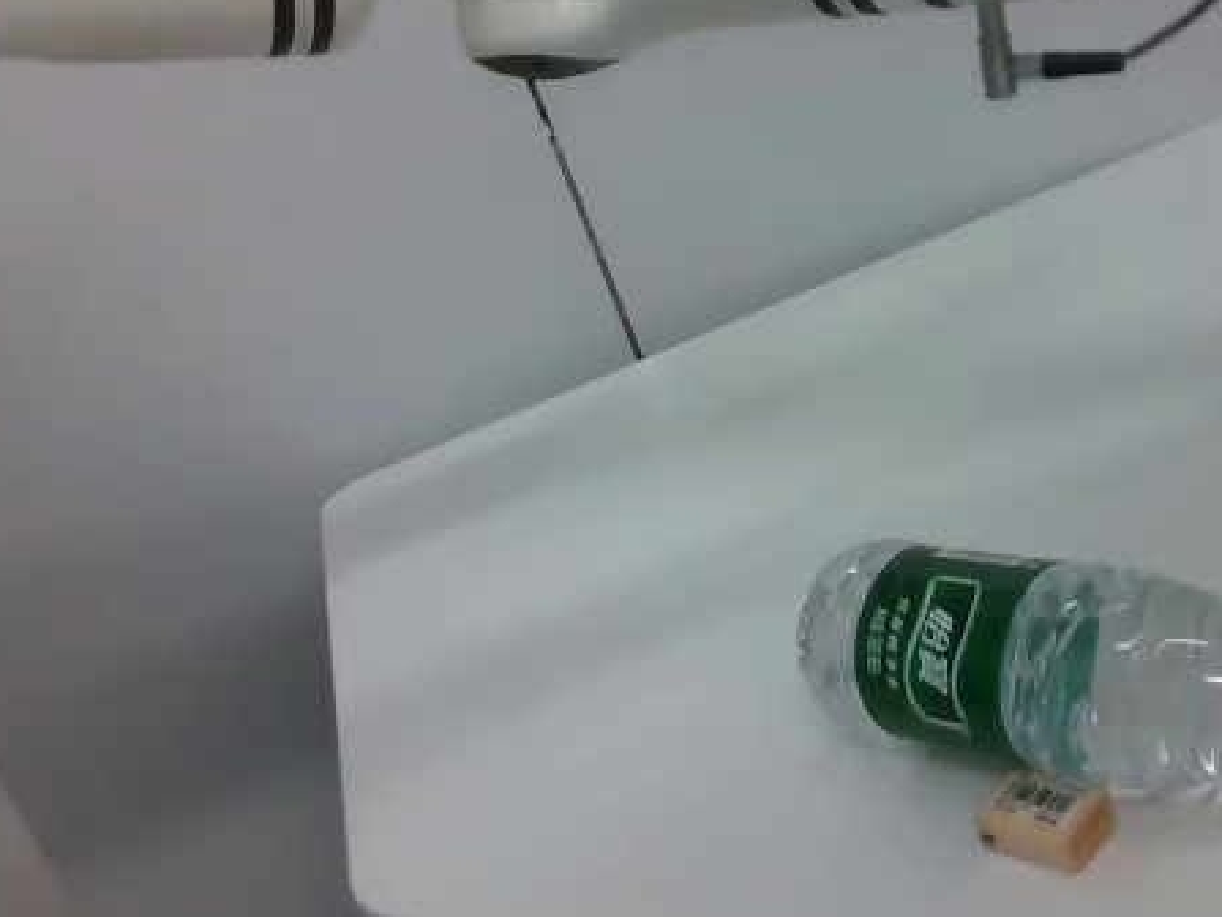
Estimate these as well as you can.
The true width of the tiny tan eraser is 0.023 metres.
Based on the photo, the length of the tiny tan eraser is estimated at 0.033 metres.
Looking through the camera, the bottle is about 0.439 metres away.
